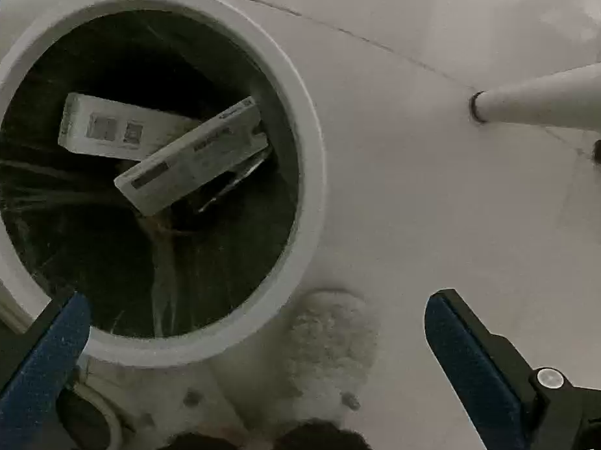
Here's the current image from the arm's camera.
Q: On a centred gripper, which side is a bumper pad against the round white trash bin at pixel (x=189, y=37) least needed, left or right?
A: Right
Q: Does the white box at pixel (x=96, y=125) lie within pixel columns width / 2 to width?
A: No
